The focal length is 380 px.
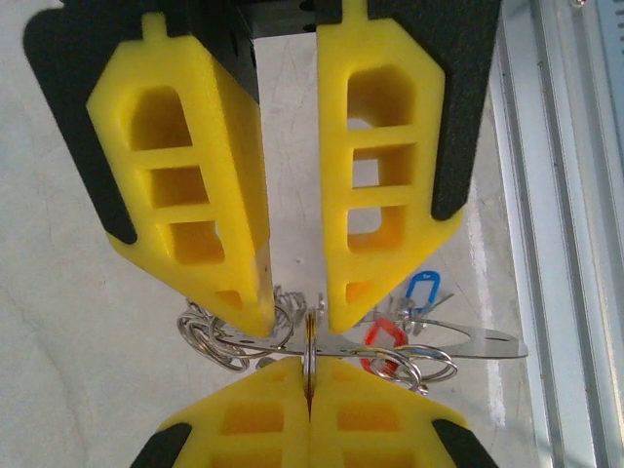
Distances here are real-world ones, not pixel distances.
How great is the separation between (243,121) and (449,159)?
4.1 centimetres

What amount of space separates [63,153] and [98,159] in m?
0.338

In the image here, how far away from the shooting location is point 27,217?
1.107 feet

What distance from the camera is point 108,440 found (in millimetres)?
311

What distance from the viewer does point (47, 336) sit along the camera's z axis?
32.5cm

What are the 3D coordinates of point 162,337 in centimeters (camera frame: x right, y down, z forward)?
(-11.9, 8.5, 31.4)

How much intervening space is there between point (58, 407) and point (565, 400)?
1.317 feet

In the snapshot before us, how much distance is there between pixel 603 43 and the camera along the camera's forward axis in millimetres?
300

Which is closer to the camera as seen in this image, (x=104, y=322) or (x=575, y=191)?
(x=575, y=191)

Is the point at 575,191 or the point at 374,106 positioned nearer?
the point at 374,106

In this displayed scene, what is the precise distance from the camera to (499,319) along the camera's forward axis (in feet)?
0.946

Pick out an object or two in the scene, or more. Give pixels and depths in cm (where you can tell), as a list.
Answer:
- flat silver strip [468,343]: 28.9 cm
- red key [383,336]
- blue key [421,290]: 29.5 cm

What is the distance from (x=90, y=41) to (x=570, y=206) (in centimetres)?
33.3

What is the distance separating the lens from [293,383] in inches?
3.03

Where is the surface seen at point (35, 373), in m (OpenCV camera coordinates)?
(-0.231, 0.118, 0.323)

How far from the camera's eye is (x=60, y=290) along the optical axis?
327mm

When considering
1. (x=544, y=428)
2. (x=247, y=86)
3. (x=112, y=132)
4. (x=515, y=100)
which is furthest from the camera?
(x=515, y=100)

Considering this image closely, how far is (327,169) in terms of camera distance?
2.48 inches
